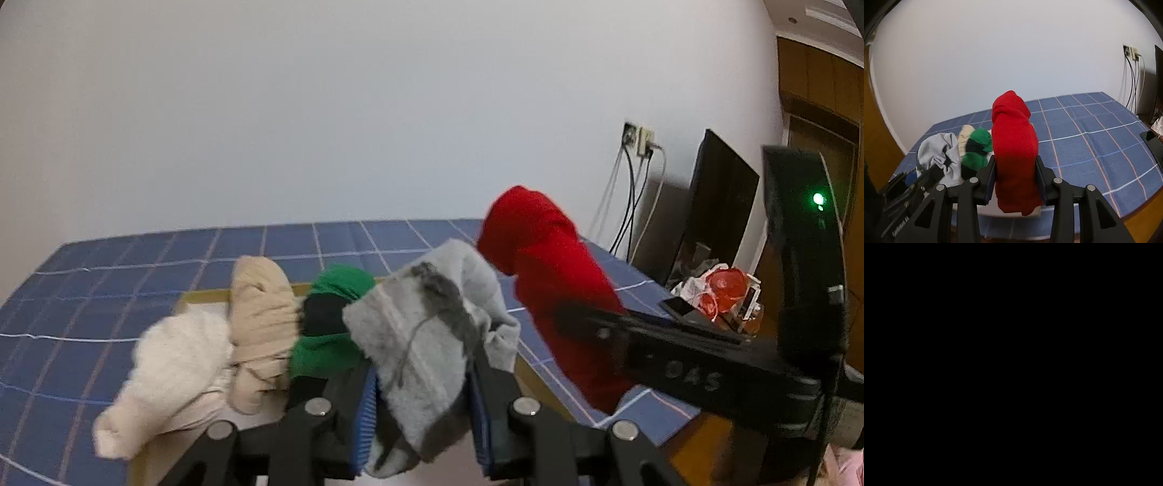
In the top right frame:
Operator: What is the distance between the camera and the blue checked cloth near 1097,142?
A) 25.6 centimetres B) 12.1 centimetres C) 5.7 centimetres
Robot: A
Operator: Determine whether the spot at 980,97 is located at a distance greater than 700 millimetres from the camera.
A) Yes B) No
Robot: B
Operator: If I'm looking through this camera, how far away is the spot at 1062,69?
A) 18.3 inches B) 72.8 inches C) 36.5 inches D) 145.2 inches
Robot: A
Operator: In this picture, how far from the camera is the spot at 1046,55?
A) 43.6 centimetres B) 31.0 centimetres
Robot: A
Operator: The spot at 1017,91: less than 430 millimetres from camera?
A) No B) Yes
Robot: A
